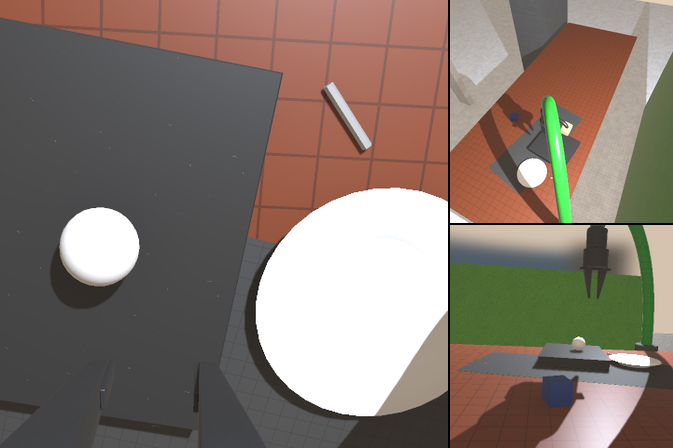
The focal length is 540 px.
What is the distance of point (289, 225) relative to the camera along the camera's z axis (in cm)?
32.3

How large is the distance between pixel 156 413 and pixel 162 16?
0.747 ft

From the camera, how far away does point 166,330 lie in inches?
12.11

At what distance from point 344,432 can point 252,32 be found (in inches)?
10.25

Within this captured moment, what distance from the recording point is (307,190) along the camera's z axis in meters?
0.318

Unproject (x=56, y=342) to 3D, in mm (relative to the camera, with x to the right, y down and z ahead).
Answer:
(-96, 68, 306)

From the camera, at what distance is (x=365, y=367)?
34.4 cm

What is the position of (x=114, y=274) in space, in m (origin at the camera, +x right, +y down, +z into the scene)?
(-0.053, 0.025, 0.260)

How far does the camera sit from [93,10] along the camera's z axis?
0.286 m

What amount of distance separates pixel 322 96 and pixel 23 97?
161 millimetres

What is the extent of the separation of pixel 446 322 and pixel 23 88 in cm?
27.9

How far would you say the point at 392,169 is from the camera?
31.7cm

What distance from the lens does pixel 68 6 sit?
284 millimetres

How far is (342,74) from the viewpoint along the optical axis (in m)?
0.302

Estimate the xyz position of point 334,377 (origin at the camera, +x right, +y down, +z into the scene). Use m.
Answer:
(0.069, 0.096, 0.340)

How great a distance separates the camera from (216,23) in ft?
0.954
